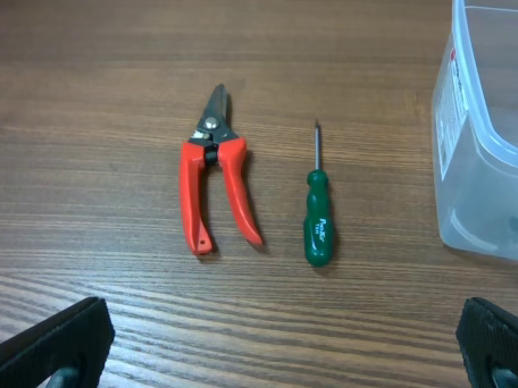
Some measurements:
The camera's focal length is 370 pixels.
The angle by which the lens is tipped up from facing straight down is 38 degrees.
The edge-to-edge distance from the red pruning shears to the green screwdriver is 2.7 centimeters.
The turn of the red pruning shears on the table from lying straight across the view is 82 degrees.
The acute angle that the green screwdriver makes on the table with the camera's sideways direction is 86 degrees.
